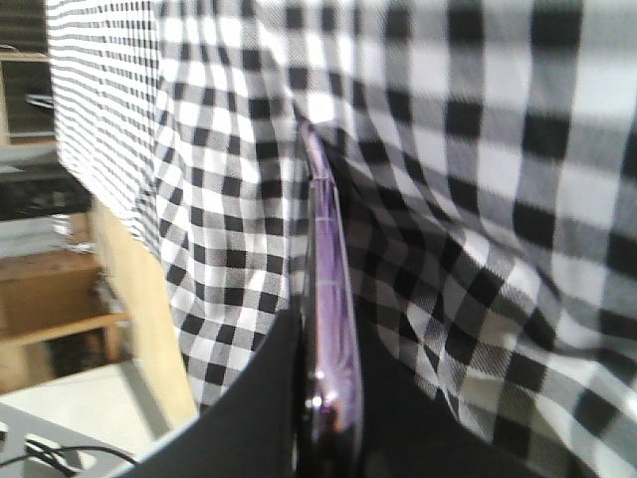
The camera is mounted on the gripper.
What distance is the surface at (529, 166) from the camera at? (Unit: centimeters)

10.9 centimeters

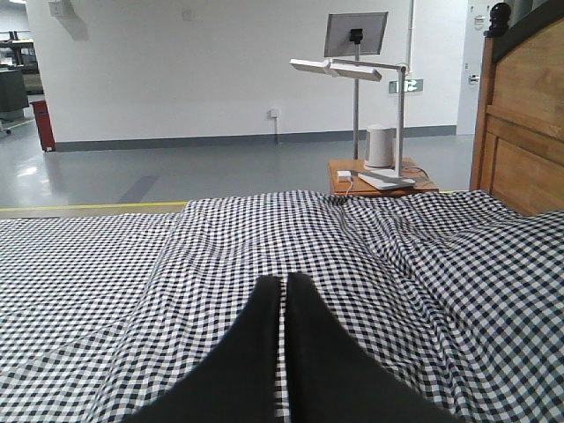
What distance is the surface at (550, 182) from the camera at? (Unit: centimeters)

108.4 centimeters

